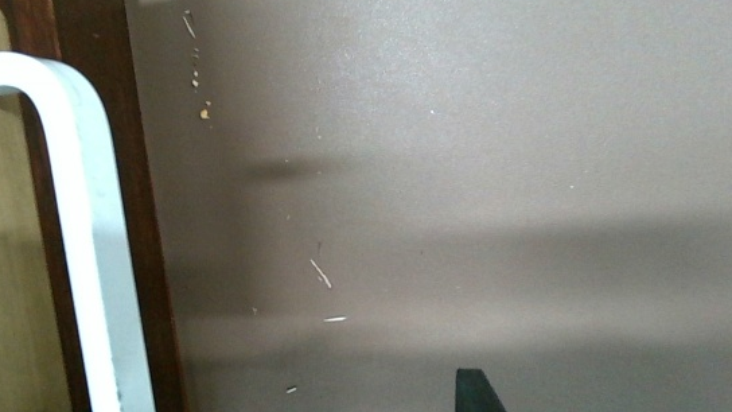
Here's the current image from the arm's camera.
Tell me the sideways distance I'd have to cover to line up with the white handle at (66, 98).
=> My estimate is 47 mm to the left.
